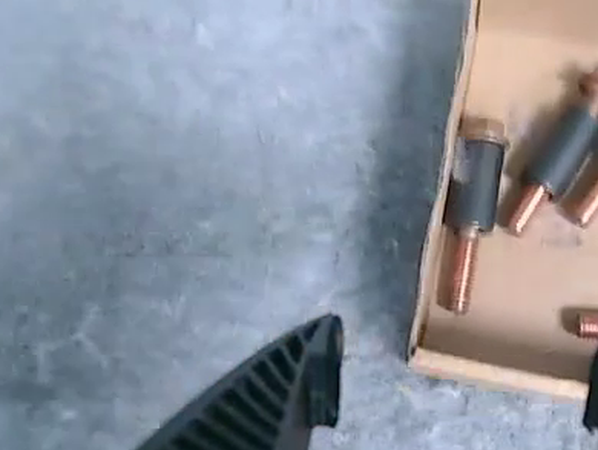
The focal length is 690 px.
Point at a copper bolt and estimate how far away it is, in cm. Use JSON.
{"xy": [466, 238], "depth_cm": 26.0}
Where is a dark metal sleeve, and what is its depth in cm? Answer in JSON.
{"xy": [569, 145], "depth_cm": 26.3}
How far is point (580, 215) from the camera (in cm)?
26.8
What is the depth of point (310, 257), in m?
0.27
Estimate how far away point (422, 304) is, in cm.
23.2
